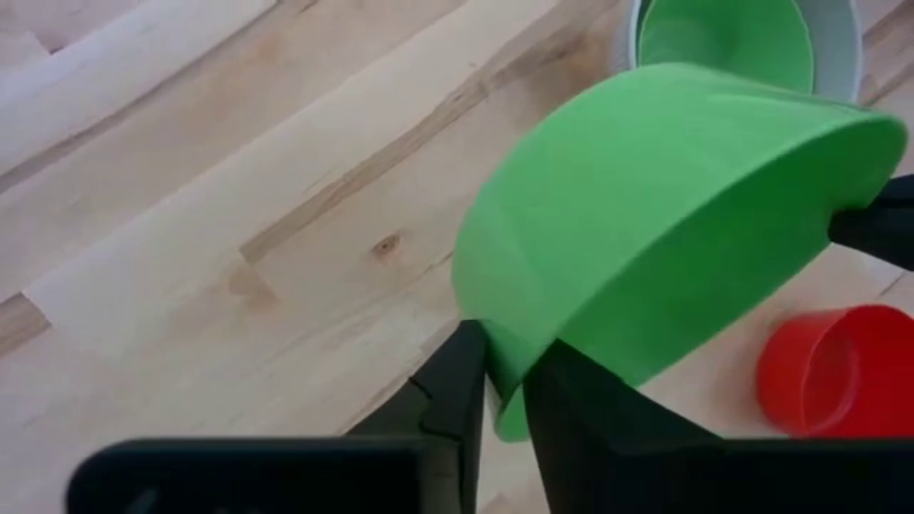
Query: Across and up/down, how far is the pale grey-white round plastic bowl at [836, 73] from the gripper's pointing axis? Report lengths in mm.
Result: 212 mm to the right, then 68 mm up
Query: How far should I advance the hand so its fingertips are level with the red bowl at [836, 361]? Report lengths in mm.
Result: About 215 mm
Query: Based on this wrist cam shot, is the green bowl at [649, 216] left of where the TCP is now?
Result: Nope
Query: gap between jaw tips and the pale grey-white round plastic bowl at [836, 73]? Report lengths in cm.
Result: About 29.8 cm
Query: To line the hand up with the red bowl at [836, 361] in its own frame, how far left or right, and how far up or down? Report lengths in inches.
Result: 11.1 in to the right, then 5.5 in down
